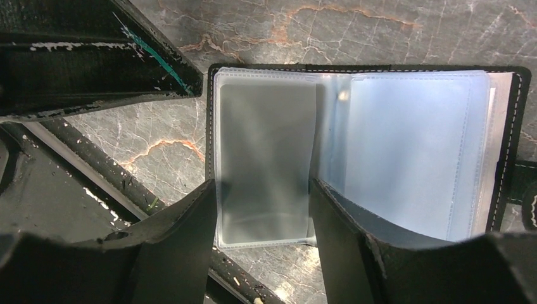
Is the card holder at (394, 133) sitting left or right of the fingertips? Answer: right
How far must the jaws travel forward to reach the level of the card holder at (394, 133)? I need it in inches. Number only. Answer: 0.4
